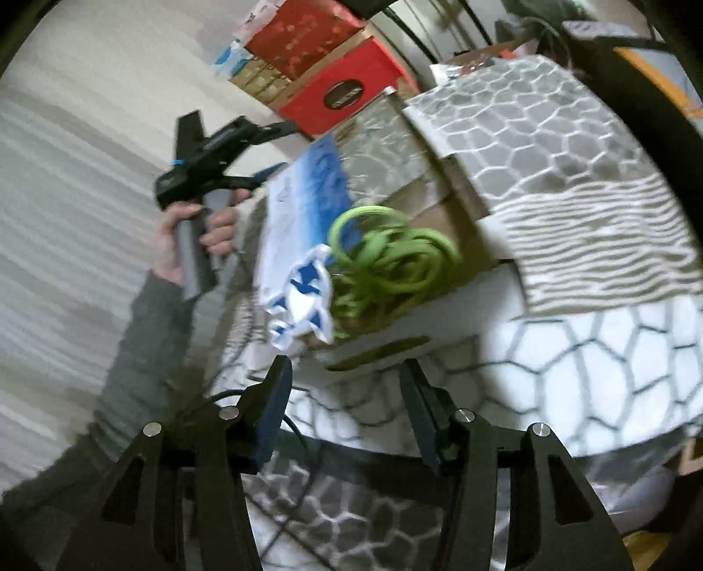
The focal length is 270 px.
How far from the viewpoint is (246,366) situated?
0.314 meters

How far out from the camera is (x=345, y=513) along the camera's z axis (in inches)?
5.90

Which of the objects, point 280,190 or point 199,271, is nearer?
point 199,271

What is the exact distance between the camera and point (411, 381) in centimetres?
9.7

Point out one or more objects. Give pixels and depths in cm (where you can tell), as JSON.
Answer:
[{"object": "blue-and-white packet", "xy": [302, 219], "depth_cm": 21.6}, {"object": "grey patterned cloth", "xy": [549, 145], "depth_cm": 14.8}, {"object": "green coiled cord", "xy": [387, 258]}, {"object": "open cardboard box", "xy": [443, 338], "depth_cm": 15.1}]

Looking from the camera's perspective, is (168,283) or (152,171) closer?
(168,283)

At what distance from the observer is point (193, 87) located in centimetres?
49.3

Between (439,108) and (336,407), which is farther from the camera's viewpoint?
(439,108)

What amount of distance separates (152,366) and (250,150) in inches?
22.30

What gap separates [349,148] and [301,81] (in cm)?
62.2

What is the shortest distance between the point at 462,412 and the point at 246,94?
92.7cm

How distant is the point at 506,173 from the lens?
6.74 inches

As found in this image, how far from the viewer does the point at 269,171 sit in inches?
13.17

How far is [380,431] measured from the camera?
0.163m

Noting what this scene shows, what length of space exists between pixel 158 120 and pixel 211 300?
19.07 inches

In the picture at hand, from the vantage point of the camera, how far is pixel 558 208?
13.4 cm

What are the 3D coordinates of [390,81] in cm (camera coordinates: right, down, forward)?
(11.3, -52.6, 52.3)

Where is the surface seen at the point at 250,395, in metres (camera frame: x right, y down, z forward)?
(-0.033, 0.037, 0.086)
